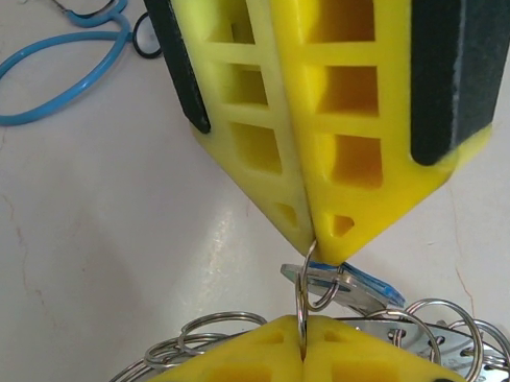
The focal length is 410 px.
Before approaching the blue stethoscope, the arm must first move 15.8 centimetres to the left and 2.7 centimetres up.
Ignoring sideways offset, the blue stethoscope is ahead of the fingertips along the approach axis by 35.7 centimetres.
